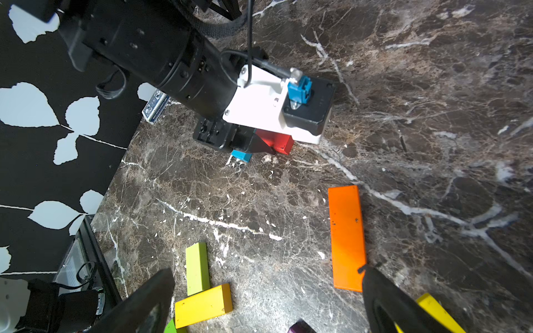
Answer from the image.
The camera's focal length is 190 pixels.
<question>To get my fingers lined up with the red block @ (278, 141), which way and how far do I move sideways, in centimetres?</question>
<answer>right: 1.7 centimetres</answer>
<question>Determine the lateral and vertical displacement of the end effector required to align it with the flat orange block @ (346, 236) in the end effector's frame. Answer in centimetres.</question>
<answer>right: 7.7 centimetres, then down: 4.4 centimetres</answer>
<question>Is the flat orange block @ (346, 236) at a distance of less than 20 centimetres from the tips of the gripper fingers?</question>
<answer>yes</answer>
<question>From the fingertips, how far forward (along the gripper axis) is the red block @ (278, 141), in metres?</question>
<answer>roughly 0.177 metres</answer>
